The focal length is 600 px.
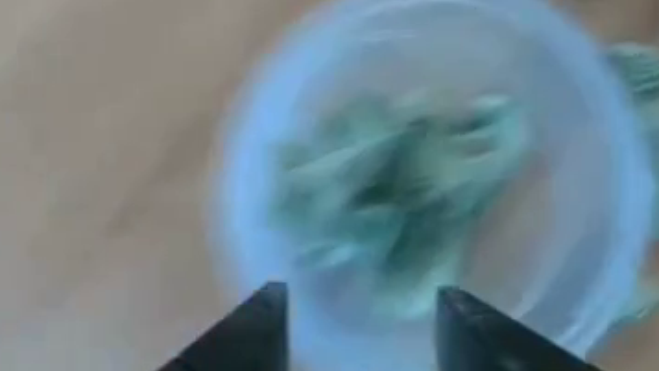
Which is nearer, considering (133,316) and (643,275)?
(133,316)

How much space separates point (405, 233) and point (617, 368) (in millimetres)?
110

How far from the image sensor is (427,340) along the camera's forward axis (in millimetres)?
224

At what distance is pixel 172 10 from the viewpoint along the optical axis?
0.223 meters

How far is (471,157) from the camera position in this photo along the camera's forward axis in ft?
0.759

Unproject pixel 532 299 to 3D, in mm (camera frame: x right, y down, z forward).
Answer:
(80, 46, 237)

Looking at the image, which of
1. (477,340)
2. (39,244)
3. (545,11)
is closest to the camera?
(477,340)

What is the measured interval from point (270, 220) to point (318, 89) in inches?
2.06

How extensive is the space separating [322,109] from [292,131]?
0.046 ft

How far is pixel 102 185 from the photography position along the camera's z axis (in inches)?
8.55

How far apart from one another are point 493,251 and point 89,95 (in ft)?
0.537

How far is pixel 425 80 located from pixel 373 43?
0.080ft

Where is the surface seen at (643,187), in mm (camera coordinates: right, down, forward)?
(127, 1, 243)

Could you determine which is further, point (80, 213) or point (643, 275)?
point (643, 275)

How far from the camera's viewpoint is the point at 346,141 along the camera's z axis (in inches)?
8.76

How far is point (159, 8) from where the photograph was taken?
222 millimetres

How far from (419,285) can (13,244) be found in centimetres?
14.9

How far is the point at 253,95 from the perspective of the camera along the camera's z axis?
22.6 cm

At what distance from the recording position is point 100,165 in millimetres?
217

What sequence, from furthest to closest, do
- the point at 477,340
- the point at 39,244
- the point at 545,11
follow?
the point at 545,11, the point at 39,244, the point at 477,340

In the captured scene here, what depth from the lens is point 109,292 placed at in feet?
0.710

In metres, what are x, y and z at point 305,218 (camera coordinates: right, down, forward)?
(-0.009, 0.012, 0.218)

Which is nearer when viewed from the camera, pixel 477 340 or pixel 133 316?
pixel 477 340
